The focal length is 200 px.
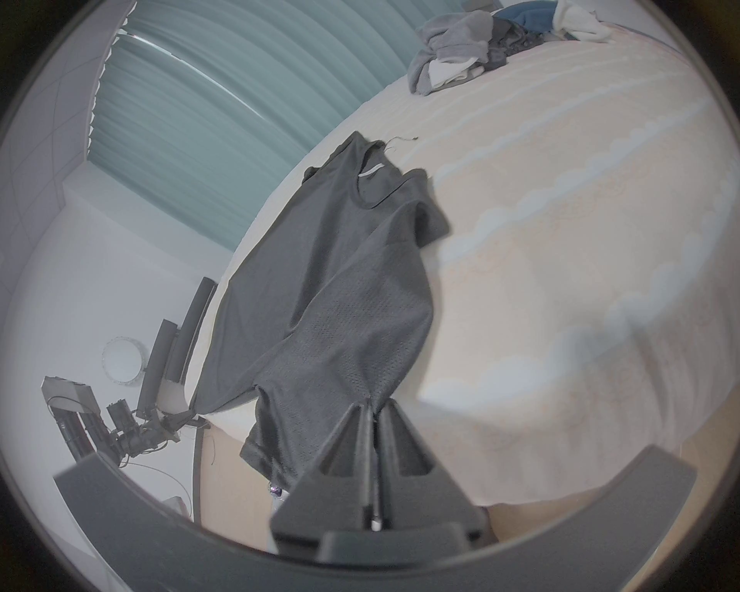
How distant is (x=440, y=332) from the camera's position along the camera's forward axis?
9.3 centimetres

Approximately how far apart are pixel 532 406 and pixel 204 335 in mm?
889

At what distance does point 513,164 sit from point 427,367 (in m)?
0.145

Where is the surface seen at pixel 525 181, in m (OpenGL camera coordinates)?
(0.097, 0.071, -0.094)

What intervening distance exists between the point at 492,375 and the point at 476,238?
74mm

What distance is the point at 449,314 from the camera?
0.310ft

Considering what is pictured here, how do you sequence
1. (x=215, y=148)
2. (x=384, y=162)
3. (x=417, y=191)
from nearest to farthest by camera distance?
(x=417, y=191) < (x=384, y=162) < (x=215, y=148)

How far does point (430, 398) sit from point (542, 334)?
0.055 m

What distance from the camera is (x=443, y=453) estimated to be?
0.069 meters

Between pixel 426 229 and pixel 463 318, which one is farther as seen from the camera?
pixel 426 229

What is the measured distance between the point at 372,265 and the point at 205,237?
2.954m

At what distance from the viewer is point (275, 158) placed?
1.437 m

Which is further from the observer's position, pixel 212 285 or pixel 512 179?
pixel 212 285

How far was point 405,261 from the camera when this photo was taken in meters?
0.110

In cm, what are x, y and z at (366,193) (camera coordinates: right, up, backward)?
(-0.3, 11.5, -21.0)

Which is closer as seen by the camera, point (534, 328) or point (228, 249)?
point (534, 328)

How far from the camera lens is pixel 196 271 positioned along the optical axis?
1.873 meters

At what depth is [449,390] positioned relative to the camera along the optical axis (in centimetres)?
7.8

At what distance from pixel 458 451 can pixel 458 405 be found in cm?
2.0

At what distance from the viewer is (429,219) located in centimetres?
11.8

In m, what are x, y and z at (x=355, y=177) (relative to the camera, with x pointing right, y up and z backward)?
(-0.019, 0.156, -0.241)

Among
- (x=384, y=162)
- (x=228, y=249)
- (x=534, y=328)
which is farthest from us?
(x=228, y=249)

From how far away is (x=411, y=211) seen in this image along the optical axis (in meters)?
0.119
